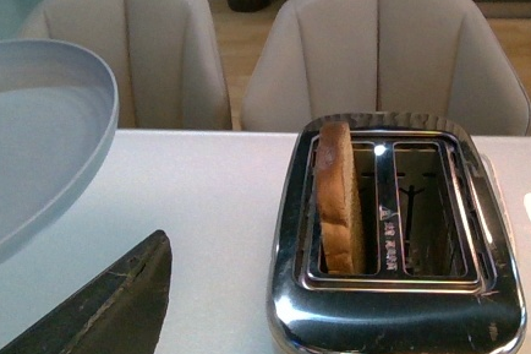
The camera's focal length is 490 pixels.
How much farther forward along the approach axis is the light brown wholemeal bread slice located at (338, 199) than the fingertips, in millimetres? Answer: Approx. 175 mm.
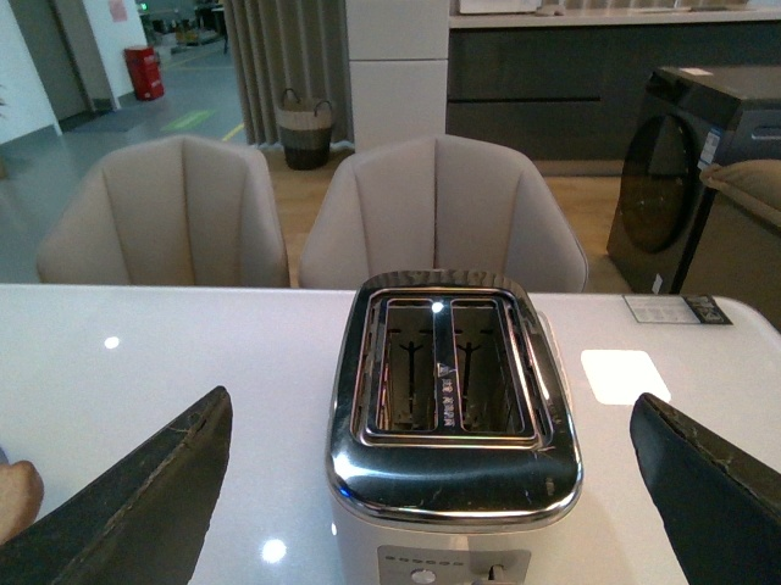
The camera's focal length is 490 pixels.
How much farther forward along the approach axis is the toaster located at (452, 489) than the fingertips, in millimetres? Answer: Approx. 100 mm.
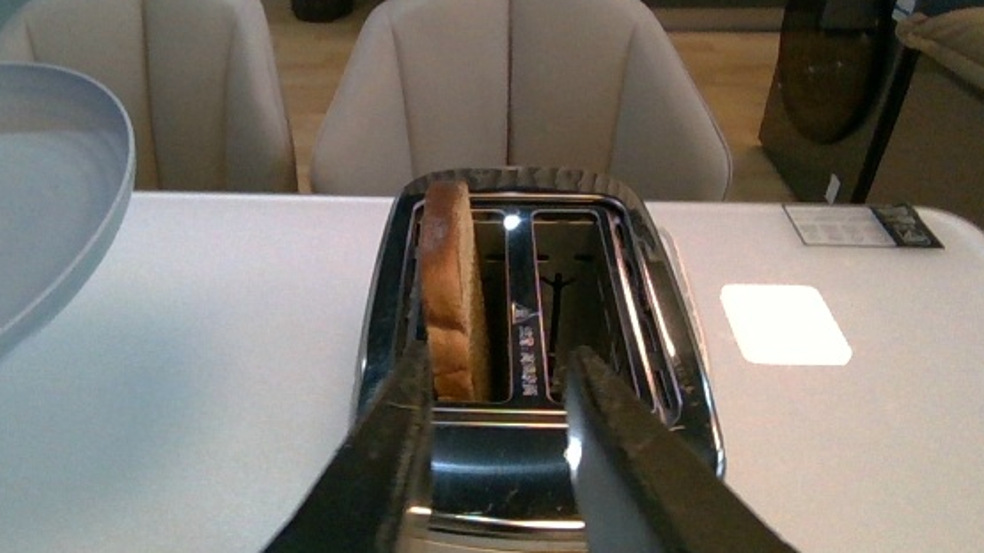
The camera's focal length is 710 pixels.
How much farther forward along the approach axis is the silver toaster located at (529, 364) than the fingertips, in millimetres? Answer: Approx. 162 mm.
